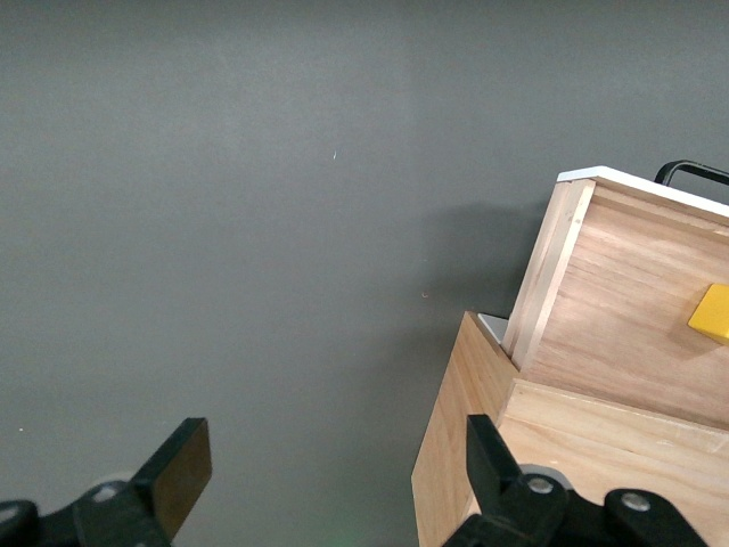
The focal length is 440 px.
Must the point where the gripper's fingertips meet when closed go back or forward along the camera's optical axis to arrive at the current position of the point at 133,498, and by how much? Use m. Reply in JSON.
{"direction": "back", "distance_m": 0.057}

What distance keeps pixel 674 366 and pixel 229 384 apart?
0.528 metres

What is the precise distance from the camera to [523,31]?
49.4cm

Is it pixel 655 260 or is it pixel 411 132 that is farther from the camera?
pixel 411 132

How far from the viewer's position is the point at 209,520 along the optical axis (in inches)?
25.60

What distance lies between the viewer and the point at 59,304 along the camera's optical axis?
0.577 m

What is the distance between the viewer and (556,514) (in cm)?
9.6

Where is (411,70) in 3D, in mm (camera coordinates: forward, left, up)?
(505, -50, 239)

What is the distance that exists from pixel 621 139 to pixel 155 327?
62.9 cm

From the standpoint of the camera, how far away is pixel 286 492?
637 millimetres

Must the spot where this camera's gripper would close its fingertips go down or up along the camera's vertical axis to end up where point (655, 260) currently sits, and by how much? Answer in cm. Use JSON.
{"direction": "up", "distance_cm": 8.0}

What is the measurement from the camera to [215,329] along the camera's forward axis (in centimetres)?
58.1

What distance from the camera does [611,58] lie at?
1.637ft

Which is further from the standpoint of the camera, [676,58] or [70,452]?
[70,452]

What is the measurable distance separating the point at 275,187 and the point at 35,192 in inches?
11.79

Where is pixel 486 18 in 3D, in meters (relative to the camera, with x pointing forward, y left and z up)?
(0.492, -0.134, 0.292)

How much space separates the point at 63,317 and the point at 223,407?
0.243 metres

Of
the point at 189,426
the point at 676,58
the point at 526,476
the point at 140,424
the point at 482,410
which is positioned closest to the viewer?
the point at 526,476

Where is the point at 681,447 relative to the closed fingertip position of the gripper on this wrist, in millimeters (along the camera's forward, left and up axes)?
(211, -279, -82)

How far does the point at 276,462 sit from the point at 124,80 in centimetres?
52.9

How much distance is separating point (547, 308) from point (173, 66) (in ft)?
1.593

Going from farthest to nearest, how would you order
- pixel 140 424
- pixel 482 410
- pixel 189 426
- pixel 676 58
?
pixel 140 424
pixel 676 58
pixel 482 410
pixel 189 426

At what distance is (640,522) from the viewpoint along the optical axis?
0.091 m

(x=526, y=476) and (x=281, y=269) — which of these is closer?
(x=526, y=476)

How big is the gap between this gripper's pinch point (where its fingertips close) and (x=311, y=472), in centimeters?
51.7

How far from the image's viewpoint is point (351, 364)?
58.9cm

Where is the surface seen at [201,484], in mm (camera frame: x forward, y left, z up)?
(145, 55, -68)
